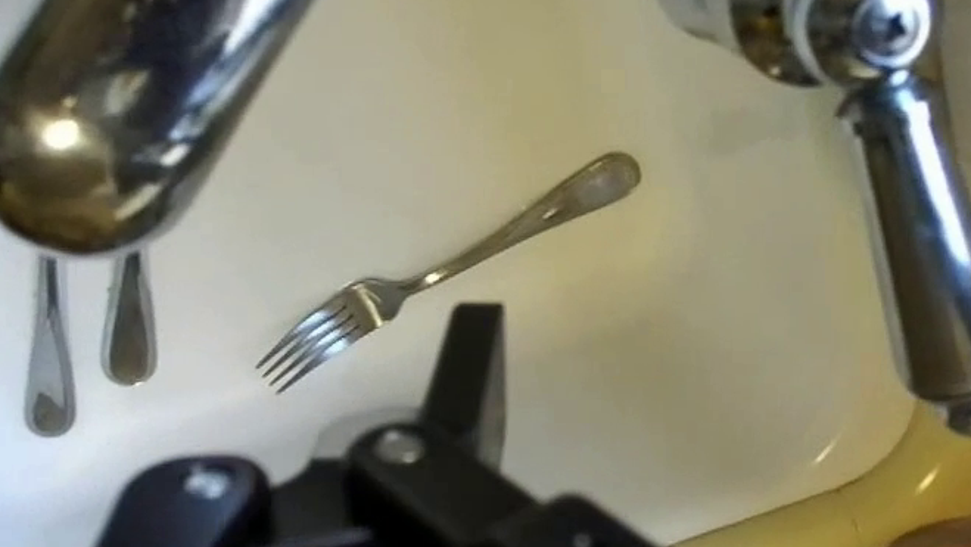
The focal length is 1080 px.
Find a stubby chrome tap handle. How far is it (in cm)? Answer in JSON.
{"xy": [937, 260], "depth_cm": 16.0}
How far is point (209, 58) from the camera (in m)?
0.133
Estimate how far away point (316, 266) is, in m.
0.543
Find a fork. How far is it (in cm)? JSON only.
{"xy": [519, 229], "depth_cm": 55.2}
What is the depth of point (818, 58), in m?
0.155
